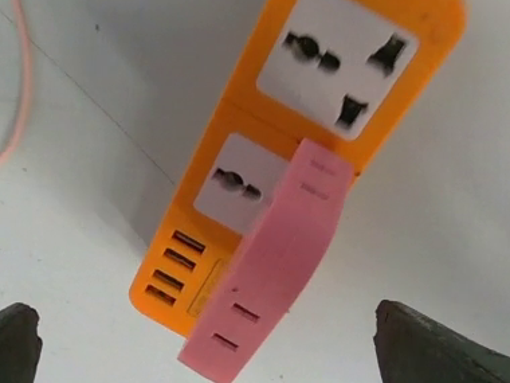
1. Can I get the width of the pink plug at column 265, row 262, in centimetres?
~1.8 cm
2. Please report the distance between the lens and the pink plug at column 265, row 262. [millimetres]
~134 mm
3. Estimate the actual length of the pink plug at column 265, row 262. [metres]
~0.070 m
